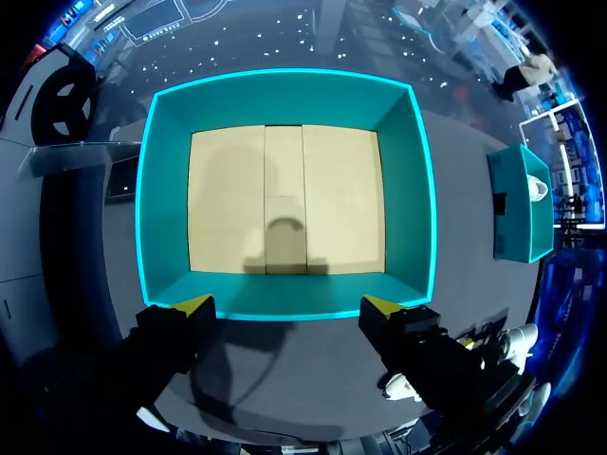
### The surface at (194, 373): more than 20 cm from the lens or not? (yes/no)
Yes

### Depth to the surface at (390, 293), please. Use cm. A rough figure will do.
Roughly 24 cm

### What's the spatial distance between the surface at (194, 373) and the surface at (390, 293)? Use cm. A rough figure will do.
Roughly 46 cm

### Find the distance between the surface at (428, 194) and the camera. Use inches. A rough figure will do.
Roughly 8 in

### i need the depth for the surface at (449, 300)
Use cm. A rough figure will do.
Roughly 35 cm

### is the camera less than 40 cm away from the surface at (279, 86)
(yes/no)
Yes

